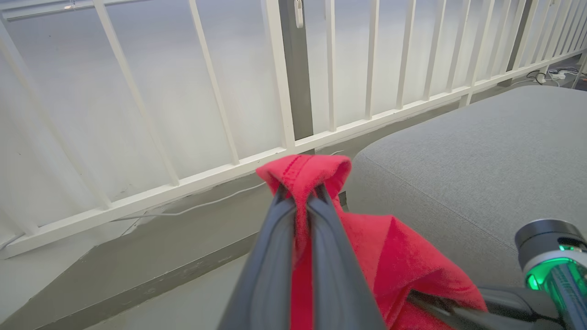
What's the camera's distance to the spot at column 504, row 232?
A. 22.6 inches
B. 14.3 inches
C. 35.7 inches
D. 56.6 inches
B. 14.3 inches

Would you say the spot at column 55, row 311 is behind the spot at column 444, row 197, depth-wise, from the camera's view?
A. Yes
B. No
A. Yes

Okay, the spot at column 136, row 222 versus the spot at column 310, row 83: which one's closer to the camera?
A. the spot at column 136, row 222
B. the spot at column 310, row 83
A. the spot at column 136, row 222

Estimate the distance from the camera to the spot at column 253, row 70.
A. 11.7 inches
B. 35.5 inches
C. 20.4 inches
B. 35.5 inches

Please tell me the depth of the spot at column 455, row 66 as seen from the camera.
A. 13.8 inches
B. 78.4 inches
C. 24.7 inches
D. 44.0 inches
D. 44.0 inches

